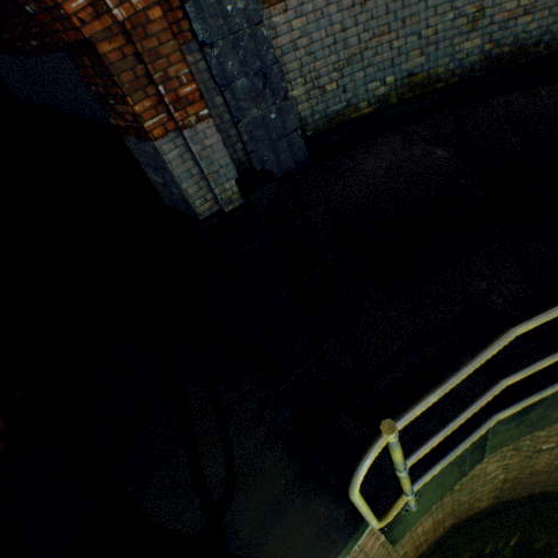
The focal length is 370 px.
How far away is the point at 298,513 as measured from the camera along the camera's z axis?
2.94 m

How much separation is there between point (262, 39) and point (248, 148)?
3.54 feet

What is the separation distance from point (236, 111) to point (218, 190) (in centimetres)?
94

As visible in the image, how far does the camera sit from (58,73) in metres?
6.77

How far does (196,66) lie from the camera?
11.7 feet

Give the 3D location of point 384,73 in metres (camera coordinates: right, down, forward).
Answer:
(1.25, -2.45, 4.11)

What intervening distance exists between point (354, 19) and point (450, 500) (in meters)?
6.09

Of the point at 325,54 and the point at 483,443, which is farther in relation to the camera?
the point at 325,54

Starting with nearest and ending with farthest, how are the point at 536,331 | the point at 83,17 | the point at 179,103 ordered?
1. the point at 536,331
2. the point at 83,17
3. the point at 179,103

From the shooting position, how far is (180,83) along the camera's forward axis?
11.4 ft

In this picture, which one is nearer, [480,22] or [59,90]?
[480,22]

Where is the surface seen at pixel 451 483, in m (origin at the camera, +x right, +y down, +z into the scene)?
(1.31, 1.53, 2.85)

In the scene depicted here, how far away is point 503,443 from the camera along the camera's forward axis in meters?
2.90

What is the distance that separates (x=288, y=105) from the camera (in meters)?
3.93

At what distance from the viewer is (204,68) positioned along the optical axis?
359 cm

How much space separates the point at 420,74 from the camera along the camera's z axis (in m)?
4.16

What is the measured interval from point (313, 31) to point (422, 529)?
6.39 m

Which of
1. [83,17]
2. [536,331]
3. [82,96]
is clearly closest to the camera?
[536,331]

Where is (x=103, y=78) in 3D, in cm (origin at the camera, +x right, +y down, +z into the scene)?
(-171, -198, 357)

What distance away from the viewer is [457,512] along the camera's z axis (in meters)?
5.79

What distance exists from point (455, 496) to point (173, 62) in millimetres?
6208

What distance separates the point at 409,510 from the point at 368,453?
146 cm

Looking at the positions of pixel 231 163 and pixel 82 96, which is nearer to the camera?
pixel 231 163
